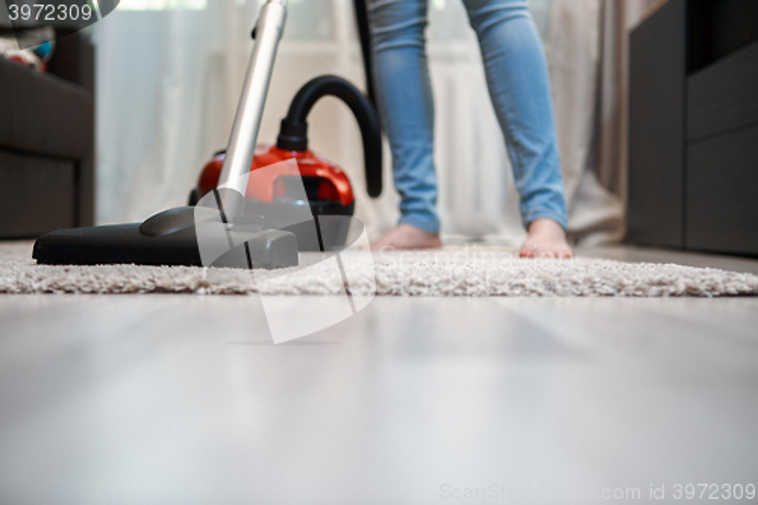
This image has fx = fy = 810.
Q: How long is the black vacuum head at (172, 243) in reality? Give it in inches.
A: Around 10.6 in, longest side.
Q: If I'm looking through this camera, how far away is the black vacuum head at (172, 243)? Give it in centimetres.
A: Close to 83.0 cm.
